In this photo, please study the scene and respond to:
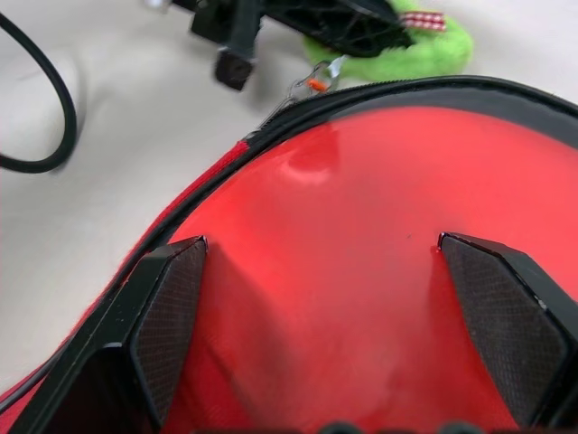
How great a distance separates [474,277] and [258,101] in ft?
0.393

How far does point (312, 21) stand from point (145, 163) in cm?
9.4

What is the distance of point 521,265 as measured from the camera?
73mm

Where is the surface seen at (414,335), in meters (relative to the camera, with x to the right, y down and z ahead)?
(0.034, 0.031, 0.093)

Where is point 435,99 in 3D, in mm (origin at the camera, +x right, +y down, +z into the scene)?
(55, -43, 129)

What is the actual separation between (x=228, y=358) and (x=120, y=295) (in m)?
0.035

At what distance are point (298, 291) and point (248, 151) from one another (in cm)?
5.0

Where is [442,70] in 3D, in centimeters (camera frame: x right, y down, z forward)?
(7.1, -6.6, 15.9)

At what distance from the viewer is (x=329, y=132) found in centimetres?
12.0

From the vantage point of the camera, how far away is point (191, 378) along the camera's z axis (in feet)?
0.288

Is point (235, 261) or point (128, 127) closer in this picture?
point (235, 261)

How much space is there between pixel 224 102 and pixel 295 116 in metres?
0.057

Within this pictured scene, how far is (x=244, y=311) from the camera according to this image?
95 millimetres

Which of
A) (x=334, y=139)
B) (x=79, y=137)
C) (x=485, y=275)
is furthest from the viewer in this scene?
(x=79, y=137)

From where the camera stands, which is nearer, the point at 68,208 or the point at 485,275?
the point at 485,275

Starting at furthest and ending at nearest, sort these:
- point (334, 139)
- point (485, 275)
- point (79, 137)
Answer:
point (79, 137)
point (334, 139)
point (485, 275)

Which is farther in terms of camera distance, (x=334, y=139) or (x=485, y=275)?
(x=334, y=139)

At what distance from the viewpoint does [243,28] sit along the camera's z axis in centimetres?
13.6

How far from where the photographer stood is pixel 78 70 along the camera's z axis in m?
0.184

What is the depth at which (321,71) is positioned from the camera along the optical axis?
16.1cm

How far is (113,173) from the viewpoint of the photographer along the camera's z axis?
0.152m

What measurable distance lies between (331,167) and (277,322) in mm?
52

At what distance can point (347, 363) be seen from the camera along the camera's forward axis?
0.090 m
